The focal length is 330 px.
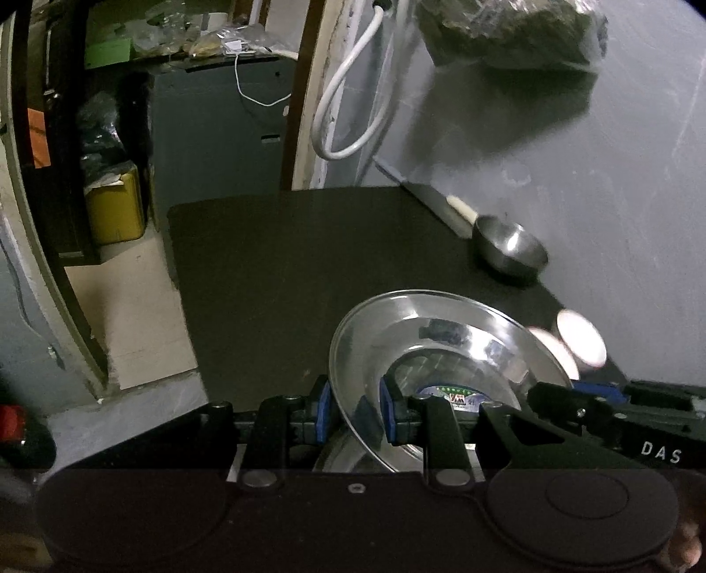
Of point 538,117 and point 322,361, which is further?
point 538,117

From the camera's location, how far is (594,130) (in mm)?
311

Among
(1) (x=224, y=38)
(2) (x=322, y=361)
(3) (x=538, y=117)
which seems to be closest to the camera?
(2) (x=322, y=361)

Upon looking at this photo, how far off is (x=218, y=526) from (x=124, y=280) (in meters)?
1.50

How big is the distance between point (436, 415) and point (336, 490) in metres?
0.04

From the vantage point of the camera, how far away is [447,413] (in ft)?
0.30

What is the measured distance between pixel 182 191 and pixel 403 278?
90.5 cm

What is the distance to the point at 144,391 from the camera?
900 mm

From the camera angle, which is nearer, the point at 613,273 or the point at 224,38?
the point at 613,273

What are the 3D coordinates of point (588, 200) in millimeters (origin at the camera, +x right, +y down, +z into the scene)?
(324, -142, 356)

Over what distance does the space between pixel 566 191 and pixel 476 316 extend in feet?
1.07

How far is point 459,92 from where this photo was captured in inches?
18.82

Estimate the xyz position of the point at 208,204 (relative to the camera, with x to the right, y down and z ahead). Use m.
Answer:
(-0.203, -0.137, 0.409)

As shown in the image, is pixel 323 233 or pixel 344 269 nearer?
pixel 344 269

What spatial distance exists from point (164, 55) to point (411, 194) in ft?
4.75

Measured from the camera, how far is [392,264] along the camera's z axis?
0.40 metres

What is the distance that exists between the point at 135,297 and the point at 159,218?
1.254 feet

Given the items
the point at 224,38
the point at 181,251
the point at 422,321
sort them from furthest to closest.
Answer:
the point at 224,38
the point at 181,251
the point at 422,321

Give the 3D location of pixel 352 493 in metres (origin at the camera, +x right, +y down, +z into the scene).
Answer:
(0.000, 0.035, 0.054)

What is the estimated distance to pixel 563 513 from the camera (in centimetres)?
4.1

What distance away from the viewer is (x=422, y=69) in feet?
1.71

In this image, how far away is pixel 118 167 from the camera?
1.05 meters

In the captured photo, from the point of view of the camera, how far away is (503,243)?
45.6cm
